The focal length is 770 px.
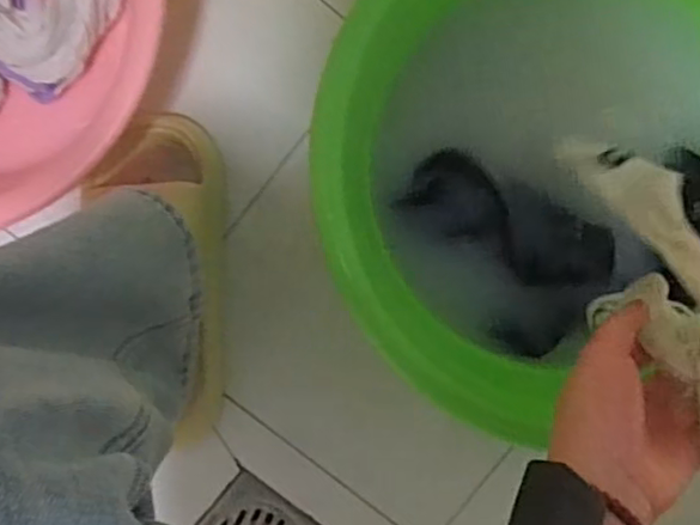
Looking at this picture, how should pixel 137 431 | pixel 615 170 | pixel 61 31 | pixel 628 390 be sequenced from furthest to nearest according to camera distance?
pixel 61 31
pixel 615 170
pixel 628 390
pixel 137 431

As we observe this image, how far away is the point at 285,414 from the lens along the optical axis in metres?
0.647

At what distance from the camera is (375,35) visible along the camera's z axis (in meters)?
0.489

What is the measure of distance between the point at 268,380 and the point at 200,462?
0.291 ft

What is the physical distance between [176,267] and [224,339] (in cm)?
17.9

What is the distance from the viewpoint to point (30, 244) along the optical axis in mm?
325

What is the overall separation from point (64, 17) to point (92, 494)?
44.8cm

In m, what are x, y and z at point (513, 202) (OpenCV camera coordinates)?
(0.124, -0.045, 0.586)

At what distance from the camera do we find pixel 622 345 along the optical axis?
395 millimetres

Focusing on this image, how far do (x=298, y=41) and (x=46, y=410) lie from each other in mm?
475

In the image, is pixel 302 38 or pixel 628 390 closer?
pixel 628 390

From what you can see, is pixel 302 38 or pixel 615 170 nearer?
pixel 615 170

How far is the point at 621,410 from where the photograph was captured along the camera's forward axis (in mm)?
382

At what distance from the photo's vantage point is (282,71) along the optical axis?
0.639 metres

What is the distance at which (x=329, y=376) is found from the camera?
0.654 metres

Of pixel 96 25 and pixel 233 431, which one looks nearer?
pixel 96 25

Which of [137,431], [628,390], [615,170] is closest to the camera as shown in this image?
[137,431]

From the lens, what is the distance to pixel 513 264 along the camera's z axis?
22.92 inches

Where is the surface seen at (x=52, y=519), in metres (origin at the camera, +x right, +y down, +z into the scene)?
(-0.074, 0.064, 0.189)

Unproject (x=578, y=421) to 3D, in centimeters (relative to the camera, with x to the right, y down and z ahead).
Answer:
(11.3, 7.9, 38.2)

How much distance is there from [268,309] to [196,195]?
115 mm

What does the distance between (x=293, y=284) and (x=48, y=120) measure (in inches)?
9.63

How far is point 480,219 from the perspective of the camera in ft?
1.916
